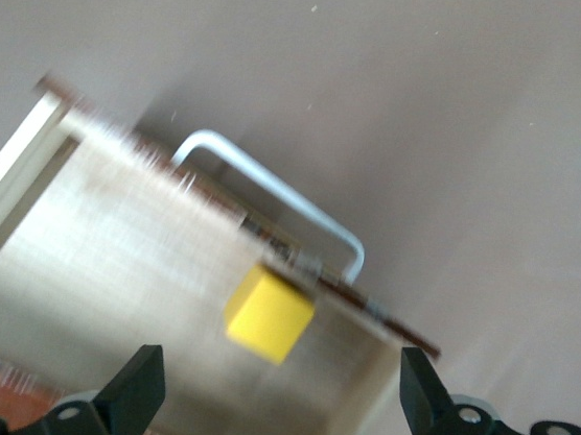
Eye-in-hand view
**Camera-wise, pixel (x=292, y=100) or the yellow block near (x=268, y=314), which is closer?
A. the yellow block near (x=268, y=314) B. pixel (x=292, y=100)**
A. the yellow block near (x=268, y=314)

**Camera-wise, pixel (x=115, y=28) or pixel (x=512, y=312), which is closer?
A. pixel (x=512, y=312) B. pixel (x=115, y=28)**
B. pixel (x=115, y=28)

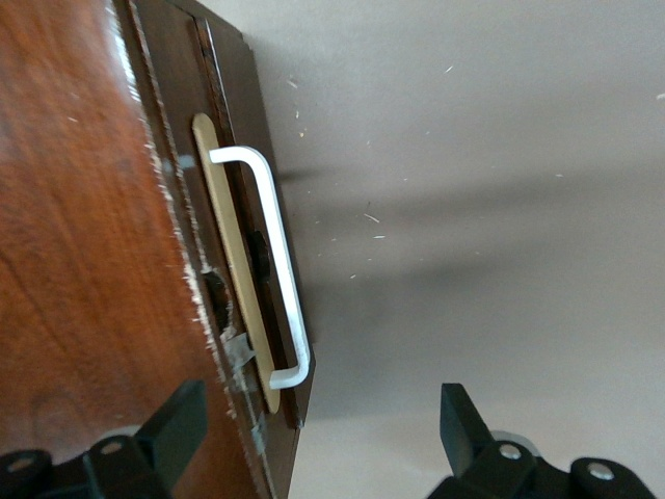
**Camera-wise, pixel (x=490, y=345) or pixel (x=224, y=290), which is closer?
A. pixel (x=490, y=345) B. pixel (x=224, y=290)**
B. pixel (x=224, y=290)

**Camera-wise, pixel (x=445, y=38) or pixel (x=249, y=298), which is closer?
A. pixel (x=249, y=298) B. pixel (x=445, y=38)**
A. pixel (x=249, y=298)

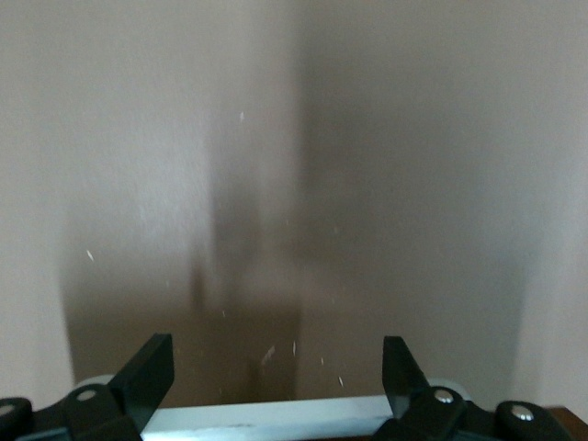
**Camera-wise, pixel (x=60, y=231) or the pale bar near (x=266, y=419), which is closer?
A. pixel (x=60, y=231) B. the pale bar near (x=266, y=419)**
B. the pale bar near (x=266, y=419)

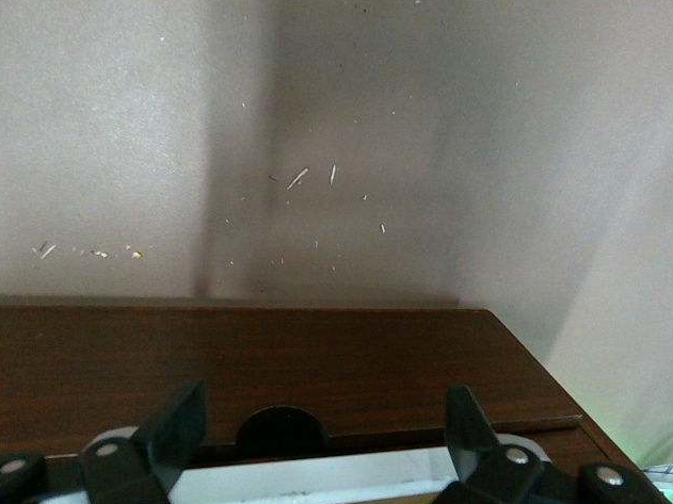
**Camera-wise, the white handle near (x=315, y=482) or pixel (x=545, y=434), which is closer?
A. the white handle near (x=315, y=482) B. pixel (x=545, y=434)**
A. the white handle near (x=315, y=482)

